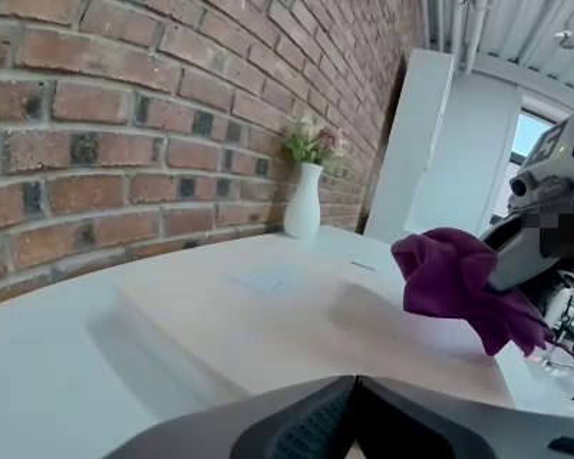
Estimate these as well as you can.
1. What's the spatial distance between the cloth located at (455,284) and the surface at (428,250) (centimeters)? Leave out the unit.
3.3
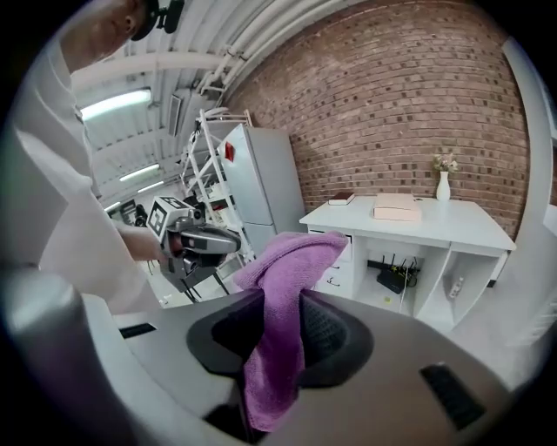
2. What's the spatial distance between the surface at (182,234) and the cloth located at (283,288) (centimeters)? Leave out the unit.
20.4
